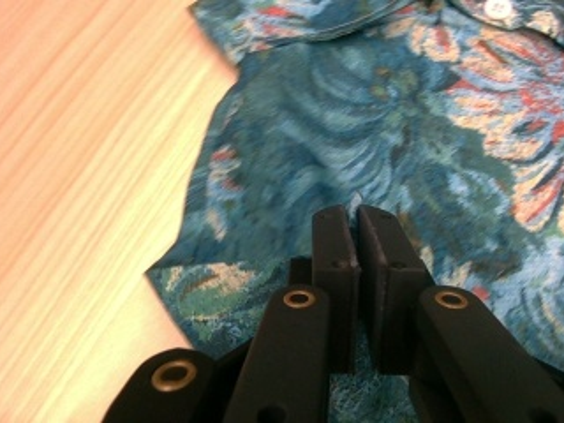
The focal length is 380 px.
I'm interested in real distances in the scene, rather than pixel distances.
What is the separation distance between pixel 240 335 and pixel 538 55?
175mm

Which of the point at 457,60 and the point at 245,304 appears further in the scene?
the point at 457,60

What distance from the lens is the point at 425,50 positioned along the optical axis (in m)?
0.169

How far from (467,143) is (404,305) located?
0.108 metres

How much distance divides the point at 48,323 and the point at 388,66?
0.184 m

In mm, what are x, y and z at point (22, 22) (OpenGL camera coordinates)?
(-139, 102, -216)

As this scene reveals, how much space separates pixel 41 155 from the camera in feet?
0.625

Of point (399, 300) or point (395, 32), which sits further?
point (395, 32)

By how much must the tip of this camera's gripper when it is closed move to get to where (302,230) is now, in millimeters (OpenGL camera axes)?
(-12, -1, -39)

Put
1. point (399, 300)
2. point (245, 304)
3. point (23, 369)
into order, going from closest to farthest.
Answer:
point (399, 300)
point (245, 304)
point (23, 369)

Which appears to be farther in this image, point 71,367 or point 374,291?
point 71,367

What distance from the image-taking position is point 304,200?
0.512 ft

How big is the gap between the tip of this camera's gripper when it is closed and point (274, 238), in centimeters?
4.7

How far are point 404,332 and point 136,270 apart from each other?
0.123 metres

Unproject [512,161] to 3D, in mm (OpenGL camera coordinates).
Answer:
(96, 21, -151)

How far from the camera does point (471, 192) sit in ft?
0.496

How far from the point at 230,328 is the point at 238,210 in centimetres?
4.7

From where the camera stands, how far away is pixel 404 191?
15.6 centimetres

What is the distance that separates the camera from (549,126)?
154 millimetres

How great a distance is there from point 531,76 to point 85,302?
21.7 centimetres

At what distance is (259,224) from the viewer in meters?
0.155

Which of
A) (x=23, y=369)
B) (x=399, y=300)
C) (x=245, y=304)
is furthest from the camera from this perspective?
(x=23, y=369)

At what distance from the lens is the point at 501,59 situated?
163mm

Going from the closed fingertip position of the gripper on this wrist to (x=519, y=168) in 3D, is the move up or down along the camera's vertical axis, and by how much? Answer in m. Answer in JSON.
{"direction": "up", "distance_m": 0.024}

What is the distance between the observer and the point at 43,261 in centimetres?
17.4

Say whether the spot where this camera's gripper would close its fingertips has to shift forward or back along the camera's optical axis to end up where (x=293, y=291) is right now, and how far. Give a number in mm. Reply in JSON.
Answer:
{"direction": "back", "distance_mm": 35}

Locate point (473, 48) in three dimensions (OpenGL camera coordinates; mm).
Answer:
(87, 74, -165)
